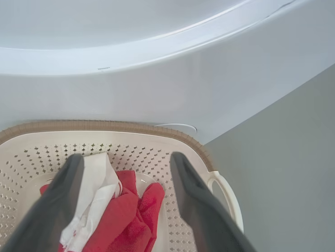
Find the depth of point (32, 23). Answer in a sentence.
Measured from the camera, point (32, 23) is 6.1 inches away.
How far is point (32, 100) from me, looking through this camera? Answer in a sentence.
From the lens, point (32, 100) is about 8.4 inches away.
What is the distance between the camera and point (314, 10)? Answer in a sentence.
Along the camera's viewing axis, point (314, 10) is 7.6 inches out.
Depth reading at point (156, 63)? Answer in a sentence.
Relative to the camera, point (156, 63) sits at a depth of 8.2 inches.
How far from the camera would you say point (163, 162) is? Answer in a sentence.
Point (163, 162) has a depth from the camera of 11.6 inches.
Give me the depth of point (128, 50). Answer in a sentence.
Seen from the camera, point (128, 50) lies at a depth of 7.5 inches.
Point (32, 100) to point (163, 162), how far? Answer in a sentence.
Going straight from point (32, 100) to point (163, 162) covers 7.0 inches.
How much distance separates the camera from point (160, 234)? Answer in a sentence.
The z-distance from the camera to point (160, 234) is 11.8 inches.
